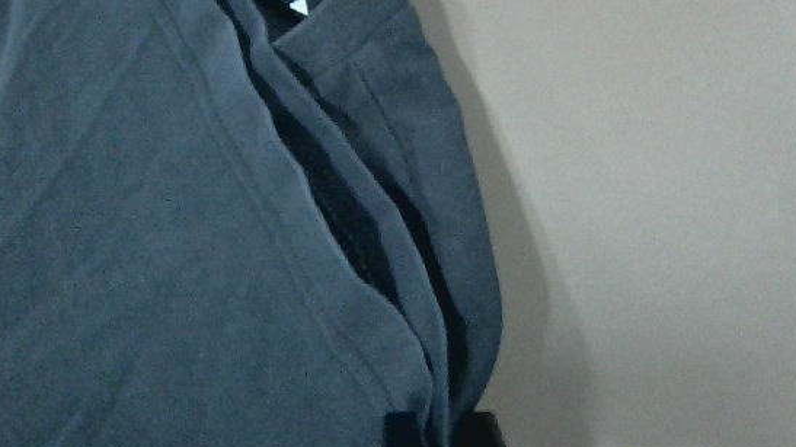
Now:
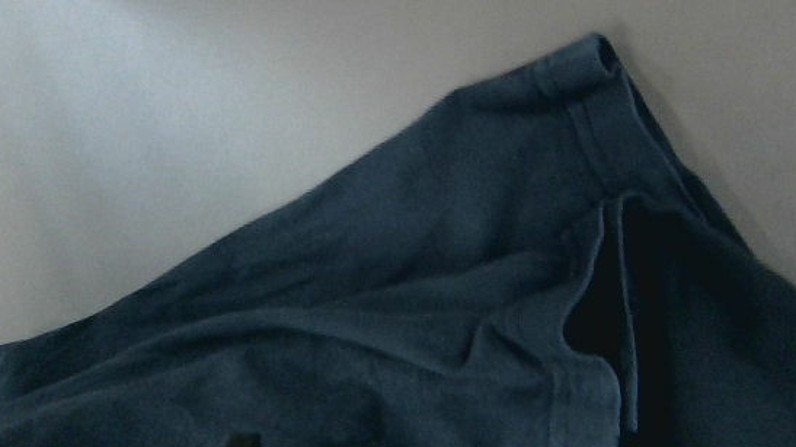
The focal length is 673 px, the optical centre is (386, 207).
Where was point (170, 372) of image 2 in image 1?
out of view
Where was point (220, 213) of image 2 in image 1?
out of view
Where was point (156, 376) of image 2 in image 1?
out of view
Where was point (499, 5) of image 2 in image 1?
out of view
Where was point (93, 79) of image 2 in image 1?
out of view
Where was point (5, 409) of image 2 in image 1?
out of view
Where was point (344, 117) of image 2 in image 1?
out of view
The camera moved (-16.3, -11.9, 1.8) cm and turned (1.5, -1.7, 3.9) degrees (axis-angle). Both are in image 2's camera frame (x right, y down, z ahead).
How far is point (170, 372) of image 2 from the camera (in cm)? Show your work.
In image 1: out of view, so can't triangulate
Depth: about 32.3 cm
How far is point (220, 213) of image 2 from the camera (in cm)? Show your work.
In image 1: out of view, so can't triangulate
Depth: about 31.2 cm
